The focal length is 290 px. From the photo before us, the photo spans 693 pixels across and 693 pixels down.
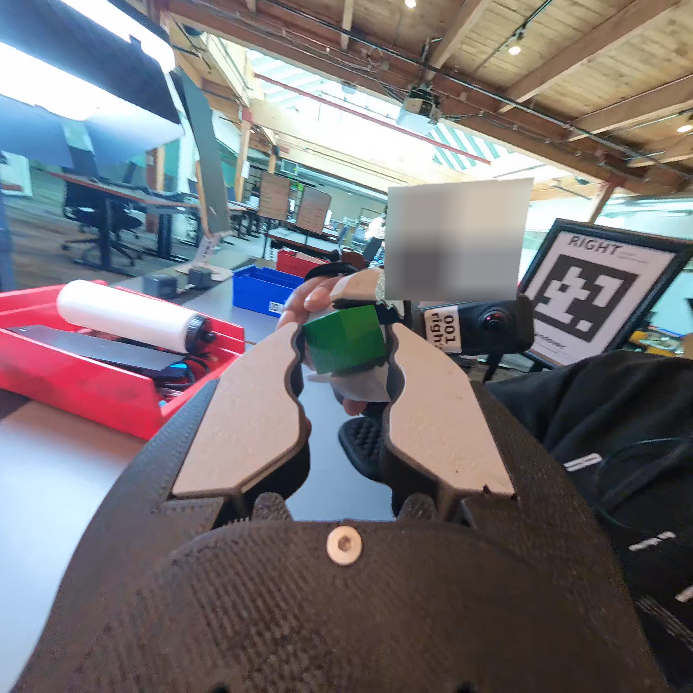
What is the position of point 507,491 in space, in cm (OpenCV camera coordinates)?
(3.5, 3.1, 6.2)

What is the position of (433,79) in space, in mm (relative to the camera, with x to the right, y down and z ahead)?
(1195, -3680, 4003)

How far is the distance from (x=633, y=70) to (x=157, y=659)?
17.745ft

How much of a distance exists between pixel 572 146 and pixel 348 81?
350.0cm

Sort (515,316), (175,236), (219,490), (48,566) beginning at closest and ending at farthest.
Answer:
(219,490) < (515,316) < (48,566) < (175,236)

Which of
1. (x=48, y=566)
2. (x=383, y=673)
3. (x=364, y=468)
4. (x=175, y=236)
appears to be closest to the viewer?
(x=383, y=673)

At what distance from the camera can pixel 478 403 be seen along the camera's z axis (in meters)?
0.084

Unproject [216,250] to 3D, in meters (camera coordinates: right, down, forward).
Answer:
(-2.121, -1.558, 4.726)

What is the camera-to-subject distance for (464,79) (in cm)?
396.9

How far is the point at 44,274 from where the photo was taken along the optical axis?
2390mm

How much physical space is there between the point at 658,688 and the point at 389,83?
556.1cm

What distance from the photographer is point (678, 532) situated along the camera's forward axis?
233mm

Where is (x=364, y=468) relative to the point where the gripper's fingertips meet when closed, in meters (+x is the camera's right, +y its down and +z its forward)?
(0.026, 0.184, 0.271)

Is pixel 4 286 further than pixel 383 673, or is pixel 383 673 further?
pixel 4 286

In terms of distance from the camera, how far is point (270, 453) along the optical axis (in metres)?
0.069

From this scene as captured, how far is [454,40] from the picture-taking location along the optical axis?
10.487ft

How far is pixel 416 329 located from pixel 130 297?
46.7 centimetres

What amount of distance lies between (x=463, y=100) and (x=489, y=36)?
31.91 inches

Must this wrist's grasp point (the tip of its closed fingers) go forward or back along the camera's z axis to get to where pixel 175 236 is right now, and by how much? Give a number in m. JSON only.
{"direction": "forward", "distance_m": 4.604}

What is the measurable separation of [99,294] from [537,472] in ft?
1.913

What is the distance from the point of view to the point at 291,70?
497.4 centimetres

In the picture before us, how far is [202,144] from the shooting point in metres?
0.939

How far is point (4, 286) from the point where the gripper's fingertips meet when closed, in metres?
0.735

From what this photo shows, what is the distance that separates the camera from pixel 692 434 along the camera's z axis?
0.264 metres

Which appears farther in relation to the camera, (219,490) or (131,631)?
(219,490)

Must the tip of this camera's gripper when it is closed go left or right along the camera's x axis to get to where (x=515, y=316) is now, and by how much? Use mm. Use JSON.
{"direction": "right", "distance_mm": 121}

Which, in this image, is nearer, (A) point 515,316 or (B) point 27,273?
(A) point 515,316
